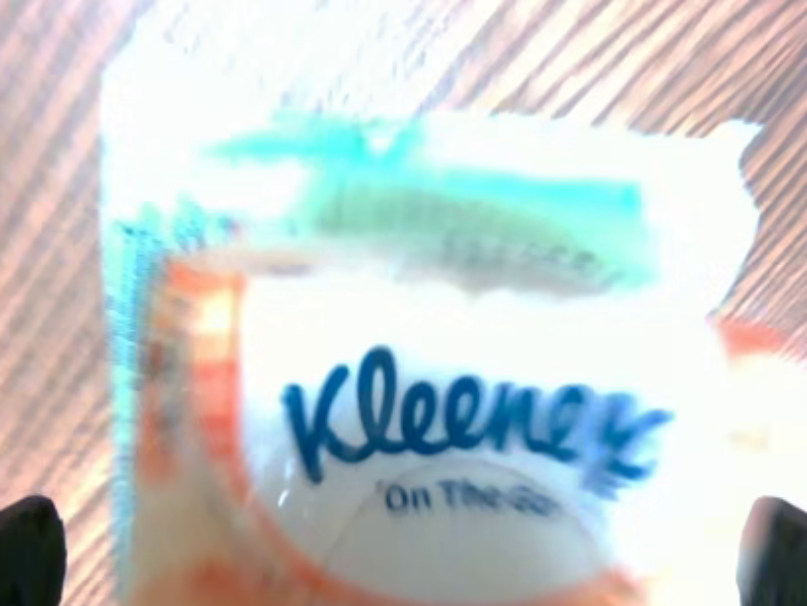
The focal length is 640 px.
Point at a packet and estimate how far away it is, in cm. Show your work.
Position in the image: (496, 415)
Edge pixels: (116, 364), (729, 367)
Size in pixels = sqrt((729 - 116)^2 + (367 - 364)^2) = 613 px
True size: about 17.6 cm
Distance = focal length * true size / size in pixels = 640 * 17.6 / 613 = 18.4 cm
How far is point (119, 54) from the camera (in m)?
0.166
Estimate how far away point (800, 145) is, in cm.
17.3
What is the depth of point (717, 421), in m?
0.188
